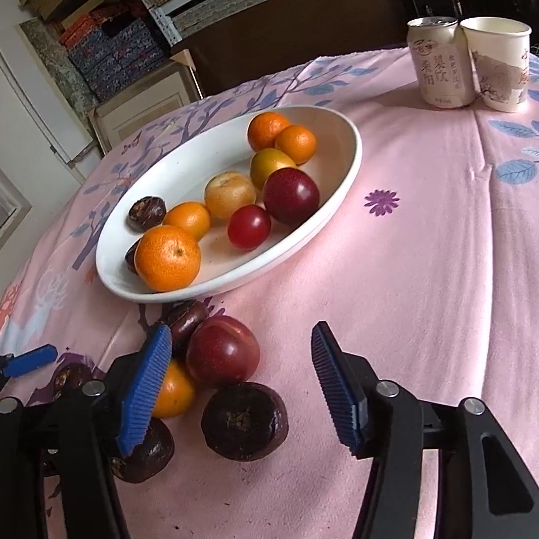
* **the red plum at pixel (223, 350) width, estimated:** 3.8 cm
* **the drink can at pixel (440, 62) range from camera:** 20.7 cm
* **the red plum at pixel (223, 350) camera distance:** 14.5 cm
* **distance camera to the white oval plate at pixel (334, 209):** 17.7 cm
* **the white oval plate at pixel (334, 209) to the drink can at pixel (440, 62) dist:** 20.1 cm
